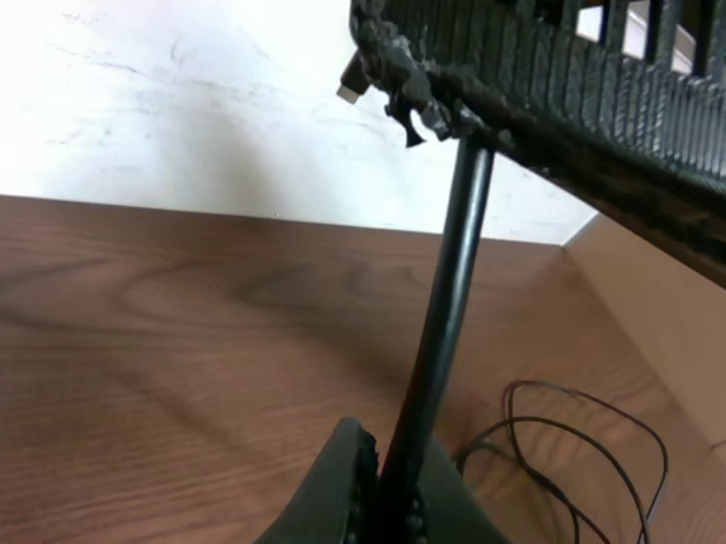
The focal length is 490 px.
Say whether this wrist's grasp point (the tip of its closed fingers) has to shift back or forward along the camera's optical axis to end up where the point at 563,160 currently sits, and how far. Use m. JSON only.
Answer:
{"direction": "back", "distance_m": 0.042}

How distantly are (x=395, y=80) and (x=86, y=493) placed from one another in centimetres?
34.2

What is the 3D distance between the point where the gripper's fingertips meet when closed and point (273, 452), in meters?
0.316

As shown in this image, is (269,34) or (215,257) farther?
(215,257)

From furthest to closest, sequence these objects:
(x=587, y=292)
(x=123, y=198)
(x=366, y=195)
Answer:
(x=587, y=292), (x=366, y=195), (x=123, y=198)

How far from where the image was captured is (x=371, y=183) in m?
0.579

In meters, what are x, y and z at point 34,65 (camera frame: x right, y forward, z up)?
(-0.223, 0.341, 0.140)

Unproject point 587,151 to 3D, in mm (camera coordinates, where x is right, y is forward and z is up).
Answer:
(23, 50, 12)

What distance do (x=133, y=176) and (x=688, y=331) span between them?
82.5cm

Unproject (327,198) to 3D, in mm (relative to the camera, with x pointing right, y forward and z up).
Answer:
(-40, 567, 84)

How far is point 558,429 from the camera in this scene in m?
0.582

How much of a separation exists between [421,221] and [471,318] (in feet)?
0.497

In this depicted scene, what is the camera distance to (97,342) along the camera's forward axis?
370 millimetres

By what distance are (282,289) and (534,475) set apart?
1.080 ft

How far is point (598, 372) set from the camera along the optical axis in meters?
0.712

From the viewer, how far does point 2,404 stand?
314mm

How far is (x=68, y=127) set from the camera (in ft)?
1.261

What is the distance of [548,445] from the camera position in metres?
0.553

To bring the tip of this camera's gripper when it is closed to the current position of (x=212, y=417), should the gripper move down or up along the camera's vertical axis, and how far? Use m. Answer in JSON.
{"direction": "down", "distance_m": 0.077}

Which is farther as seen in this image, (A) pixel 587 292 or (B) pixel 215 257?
(A) pixel 587 292

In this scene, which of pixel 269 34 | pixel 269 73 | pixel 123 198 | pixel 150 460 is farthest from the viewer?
pixel 123 198

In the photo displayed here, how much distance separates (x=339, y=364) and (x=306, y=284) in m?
0.096

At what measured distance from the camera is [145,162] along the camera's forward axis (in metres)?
0.435

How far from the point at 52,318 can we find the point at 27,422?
3.17 inches

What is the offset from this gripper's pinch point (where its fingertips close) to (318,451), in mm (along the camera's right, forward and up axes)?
(-40, 309, -113)

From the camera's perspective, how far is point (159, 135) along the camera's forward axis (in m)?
0.419

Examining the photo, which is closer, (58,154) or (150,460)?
(150,460)
